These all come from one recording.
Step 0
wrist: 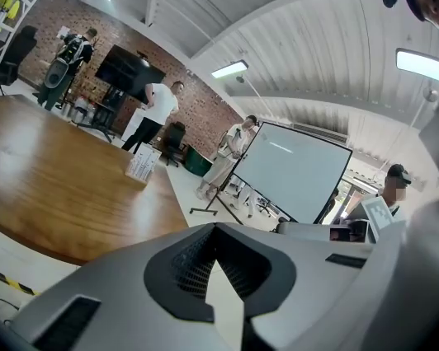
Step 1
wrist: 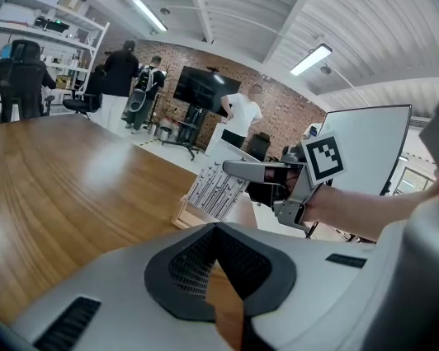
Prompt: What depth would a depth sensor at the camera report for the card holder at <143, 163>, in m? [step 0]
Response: Looks like 0.44 m.

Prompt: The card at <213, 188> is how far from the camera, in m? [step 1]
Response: 0.22 m.

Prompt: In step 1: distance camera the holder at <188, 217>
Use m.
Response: Its depth is about 0.26 m.

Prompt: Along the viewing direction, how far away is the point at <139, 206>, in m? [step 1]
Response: 0.24 m, roughly.

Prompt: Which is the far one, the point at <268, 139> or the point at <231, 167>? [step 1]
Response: Looks like the point at <268, 139>.

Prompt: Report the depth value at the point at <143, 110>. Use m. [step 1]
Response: Roughly 1.98 m.

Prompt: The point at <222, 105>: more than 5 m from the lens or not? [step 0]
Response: No

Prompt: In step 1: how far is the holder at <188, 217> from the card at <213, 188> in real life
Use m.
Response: Roughly 0.09 m.

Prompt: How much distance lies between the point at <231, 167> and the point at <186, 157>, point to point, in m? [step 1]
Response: Looks like 2.18 m.

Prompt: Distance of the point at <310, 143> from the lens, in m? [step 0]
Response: About 1.15 m from the camera.

